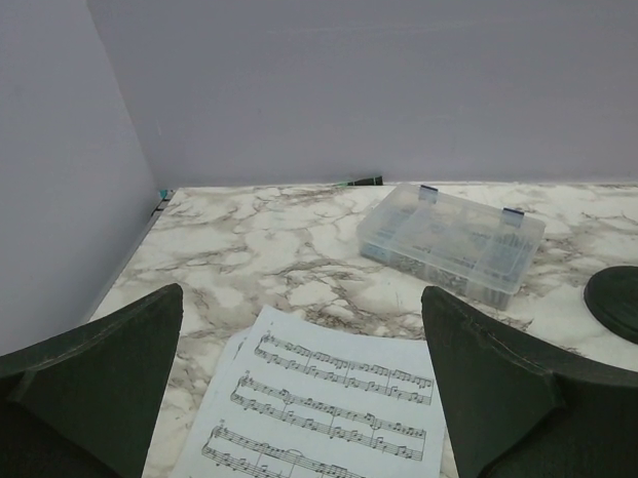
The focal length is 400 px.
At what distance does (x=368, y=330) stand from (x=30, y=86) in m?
0.47

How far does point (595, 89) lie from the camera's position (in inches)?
22.34

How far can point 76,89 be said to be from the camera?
53.0 cm

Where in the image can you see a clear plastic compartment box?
[451, 239]

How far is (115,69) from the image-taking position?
609 millimetres

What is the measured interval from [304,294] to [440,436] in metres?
0.22

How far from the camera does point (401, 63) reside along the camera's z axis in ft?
1.88

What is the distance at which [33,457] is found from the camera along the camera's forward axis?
7.1 cm

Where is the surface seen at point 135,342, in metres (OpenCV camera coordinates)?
(-0.051, 0.028, 0.110)

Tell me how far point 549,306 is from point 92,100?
0.65 metres

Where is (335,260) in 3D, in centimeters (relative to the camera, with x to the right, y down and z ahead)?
(2.2, 2.8, 53.2)

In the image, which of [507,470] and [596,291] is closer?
[507,470]

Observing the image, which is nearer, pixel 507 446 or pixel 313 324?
pixel 507 446

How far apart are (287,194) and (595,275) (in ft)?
1.45

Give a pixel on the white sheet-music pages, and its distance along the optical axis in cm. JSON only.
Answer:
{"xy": [326, 403], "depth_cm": 37.3}

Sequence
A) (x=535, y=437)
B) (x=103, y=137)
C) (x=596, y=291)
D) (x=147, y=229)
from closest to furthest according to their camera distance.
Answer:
(x=535, y=437)
(x=596, y=291)
(x=103, y=137)
(x=147, y=229)

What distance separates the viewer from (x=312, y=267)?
0.52 m

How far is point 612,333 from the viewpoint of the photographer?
41.3cm

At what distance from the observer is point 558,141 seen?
618mm
